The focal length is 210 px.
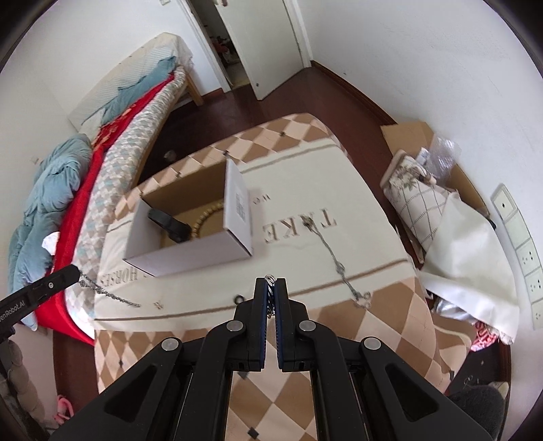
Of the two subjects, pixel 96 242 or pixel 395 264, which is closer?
pixel 395 264

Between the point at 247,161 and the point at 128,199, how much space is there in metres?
0.348

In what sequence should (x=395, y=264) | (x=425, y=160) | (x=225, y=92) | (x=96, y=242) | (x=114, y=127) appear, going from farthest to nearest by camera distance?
(x=225, y=92)
(x=114, y=127)
(x=425, y=160)
(x=96, y=242)
(x=395, y=264)

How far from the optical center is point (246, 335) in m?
0.071

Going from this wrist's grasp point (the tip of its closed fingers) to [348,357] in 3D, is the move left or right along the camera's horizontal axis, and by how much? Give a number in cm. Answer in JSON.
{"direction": "right", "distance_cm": 2.6}

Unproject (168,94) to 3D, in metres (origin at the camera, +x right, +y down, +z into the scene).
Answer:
(-0.669, -0.894, 1.039)

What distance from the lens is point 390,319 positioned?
186 millimetres

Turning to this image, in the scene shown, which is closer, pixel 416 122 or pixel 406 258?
pixel 406 258

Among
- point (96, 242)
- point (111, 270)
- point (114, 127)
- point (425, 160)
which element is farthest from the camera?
point (114, 127)

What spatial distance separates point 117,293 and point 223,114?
1615mm

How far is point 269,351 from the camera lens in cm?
20.8

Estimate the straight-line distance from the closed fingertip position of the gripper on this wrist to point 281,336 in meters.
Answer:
0.060

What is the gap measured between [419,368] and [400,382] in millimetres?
188

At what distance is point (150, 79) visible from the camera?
1.175 meters

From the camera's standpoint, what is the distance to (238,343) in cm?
6.8

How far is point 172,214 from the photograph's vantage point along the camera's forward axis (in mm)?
358

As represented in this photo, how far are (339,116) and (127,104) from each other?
1690mm

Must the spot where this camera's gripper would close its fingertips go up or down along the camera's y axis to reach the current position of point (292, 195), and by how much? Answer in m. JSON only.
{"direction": "up", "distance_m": 0.088}

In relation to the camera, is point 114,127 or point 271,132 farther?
point 114,127

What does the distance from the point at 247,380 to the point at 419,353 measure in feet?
0.645

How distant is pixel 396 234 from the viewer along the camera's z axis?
9.16 inches

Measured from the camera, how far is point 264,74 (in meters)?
1.334

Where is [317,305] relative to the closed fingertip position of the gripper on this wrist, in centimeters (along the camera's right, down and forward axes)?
(5.2, 4.8, 9.1)

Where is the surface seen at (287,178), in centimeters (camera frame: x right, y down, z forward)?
(2.8, -8.2, 32.4)

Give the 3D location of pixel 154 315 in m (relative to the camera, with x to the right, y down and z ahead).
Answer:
(-0.178, 0.132, 0.270)

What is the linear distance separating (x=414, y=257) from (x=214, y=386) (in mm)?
697

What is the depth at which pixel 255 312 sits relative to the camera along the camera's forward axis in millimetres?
83
